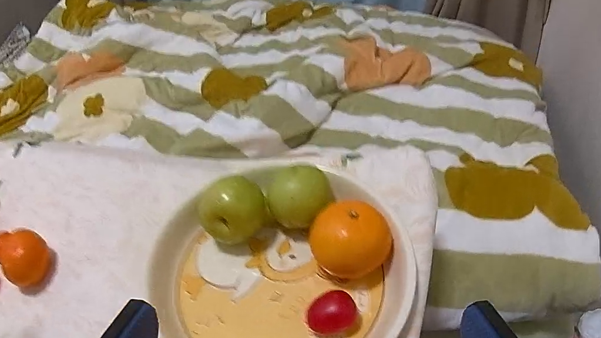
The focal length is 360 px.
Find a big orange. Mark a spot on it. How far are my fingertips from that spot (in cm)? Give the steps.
Where the fingertips would meet: at (309, 303), depth ≈ 12.9 cm
Big orange: at (350, 237), depth ≈ 24.1 cm
Ahead = object depth − fingertip depth = 24.1 − 12.9 = 11.2 cm
Right of the fingertips ≈ 2.9 cm
Down from the fingertips ≈ -1.3 cm
Distance = √(ahead² + right² + down²) = √(11.2² + 2.9² + (-1.3)²) = 11.6 cm
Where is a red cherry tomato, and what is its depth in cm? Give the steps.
Pixel: (333, 311)
Edge pixels: (308, 325), (354, 302)
Size in the image = √((354 − 308)² + (325 − 302)²) = 51 px
Physical size ≈ 3.4 cm
Depth = focal length × physical size / size in the image = 360 × 3.4 / 51 = 24.0 cm
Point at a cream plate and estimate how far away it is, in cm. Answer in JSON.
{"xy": [180, 232], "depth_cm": 28.7}
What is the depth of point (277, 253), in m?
0.289
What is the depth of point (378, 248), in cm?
24.3
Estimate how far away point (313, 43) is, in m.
0.885
